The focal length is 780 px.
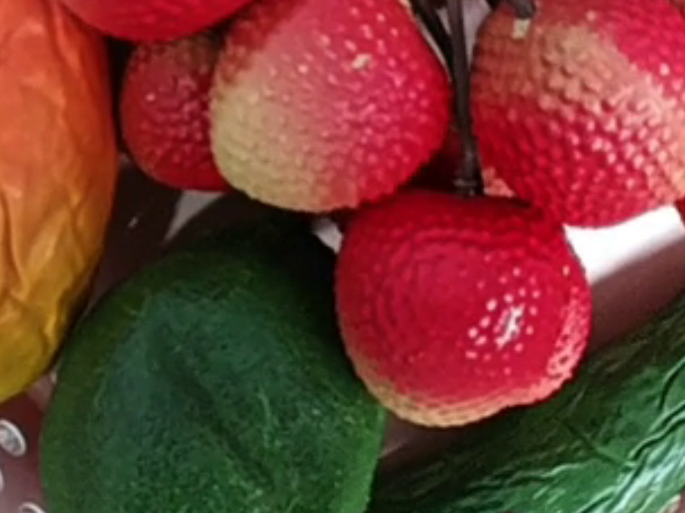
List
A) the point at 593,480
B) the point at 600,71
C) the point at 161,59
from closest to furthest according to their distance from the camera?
the point at 600,71 → the point at 161,59 → the point at 593,480

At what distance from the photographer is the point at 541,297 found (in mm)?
112

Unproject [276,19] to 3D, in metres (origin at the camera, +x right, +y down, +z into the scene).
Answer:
(-0.009, -0.032, 0.102)

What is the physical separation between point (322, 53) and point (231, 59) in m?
0.014

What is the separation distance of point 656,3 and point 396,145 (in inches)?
1.73

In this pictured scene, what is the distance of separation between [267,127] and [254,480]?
0.056 meters

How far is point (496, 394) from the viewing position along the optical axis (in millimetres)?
116

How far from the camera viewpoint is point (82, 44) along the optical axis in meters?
0.123

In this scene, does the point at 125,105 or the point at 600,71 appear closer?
the point at 600,71

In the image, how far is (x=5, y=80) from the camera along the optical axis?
0.375ft

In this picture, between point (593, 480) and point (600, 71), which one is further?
point (593, 480)

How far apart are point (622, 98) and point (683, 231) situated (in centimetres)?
10.2

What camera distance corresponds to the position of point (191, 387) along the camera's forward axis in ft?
0.401

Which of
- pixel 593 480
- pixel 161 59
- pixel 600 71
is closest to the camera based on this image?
pixel 600 71

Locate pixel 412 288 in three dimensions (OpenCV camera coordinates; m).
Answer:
(0.010, 0.005, 0.111)

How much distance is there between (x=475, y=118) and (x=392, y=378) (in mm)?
40

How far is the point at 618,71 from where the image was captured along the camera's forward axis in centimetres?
9.9

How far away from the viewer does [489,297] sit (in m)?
0.110

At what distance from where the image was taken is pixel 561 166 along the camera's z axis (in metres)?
0.105

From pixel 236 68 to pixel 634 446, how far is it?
118 millimetres

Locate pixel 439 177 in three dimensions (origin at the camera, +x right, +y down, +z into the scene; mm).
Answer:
(15, -12, 120)

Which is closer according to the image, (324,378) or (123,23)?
(123,23)

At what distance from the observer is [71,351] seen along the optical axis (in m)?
0.134
